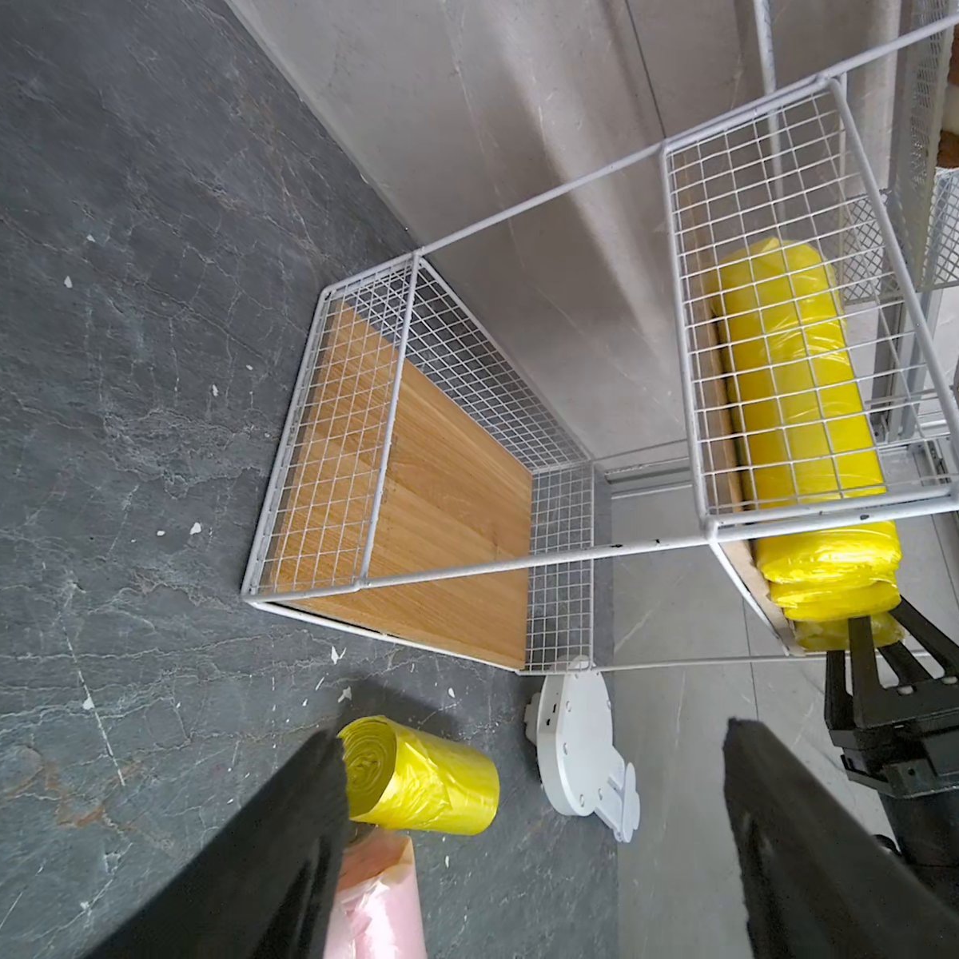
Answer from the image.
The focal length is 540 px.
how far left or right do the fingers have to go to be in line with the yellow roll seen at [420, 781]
Left 2.6 in
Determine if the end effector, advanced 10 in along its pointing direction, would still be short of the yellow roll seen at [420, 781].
Nope
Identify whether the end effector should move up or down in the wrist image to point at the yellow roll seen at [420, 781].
Down
